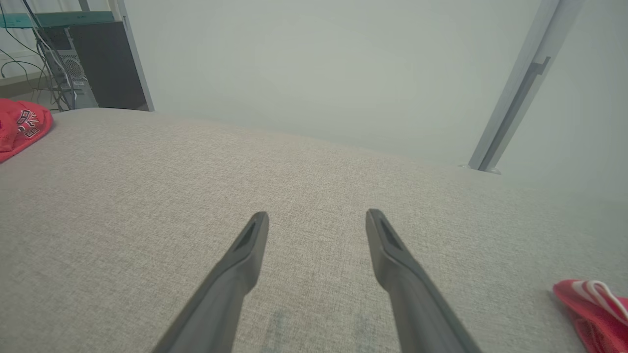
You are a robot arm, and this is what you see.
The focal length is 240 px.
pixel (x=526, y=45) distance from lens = 463 millimeters
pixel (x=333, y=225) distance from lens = 205 millimeters
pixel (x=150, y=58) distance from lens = 635 millimeters
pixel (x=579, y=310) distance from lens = 143 millimeters
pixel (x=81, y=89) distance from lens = 944 millimeters
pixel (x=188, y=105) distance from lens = 692 millimeters
